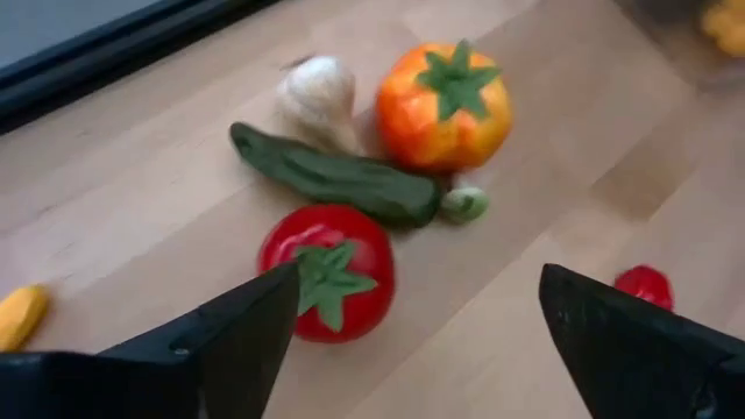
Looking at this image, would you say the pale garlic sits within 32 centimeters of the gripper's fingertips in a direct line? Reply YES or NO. YES
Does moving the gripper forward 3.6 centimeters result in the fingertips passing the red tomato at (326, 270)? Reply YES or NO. NO
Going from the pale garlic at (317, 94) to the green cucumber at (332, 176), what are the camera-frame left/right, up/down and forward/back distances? 0.8 centimeters to the right, 4.5 centimeters down and 0.0 centimeters forward
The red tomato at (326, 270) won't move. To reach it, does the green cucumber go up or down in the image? down
